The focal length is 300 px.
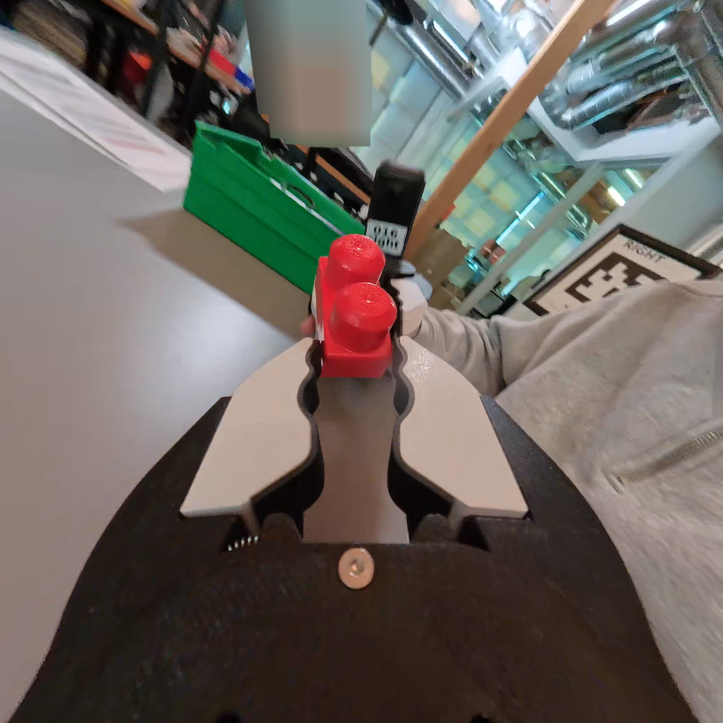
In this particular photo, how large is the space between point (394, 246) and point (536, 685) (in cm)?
31.4

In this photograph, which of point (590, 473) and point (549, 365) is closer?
point (590, 473)

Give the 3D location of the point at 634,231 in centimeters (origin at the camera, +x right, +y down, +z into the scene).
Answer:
(70.3, -33.4, 78.1)

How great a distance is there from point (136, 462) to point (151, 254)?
0.227 metres

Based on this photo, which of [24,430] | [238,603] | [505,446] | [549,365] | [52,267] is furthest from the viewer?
[549,365]

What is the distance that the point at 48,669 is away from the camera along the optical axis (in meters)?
0.043

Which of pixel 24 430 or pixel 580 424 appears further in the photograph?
pixel 580 424

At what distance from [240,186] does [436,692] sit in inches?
18.40

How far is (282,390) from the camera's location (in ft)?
0.311

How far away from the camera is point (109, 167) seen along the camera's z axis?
1.217 ft

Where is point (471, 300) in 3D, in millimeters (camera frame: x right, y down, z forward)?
(1485, -820, 4090)

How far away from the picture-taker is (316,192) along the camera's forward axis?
1.845 ft

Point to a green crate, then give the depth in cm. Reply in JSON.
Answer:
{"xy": [250, 203], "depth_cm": 39.7}

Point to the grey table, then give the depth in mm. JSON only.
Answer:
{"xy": [98, 313], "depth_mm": 217}

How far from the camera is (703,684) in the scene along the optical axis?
165mm

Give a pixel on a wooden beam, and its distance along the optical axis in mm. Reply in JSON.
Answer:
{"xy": [504, 113], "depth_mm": 2325}

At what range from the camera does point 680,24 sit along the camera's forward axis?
1.726m

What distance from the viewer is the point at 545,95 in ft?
10.260

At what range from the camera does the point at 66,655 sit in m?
0.044

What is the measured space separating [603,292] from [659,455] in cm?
69.5
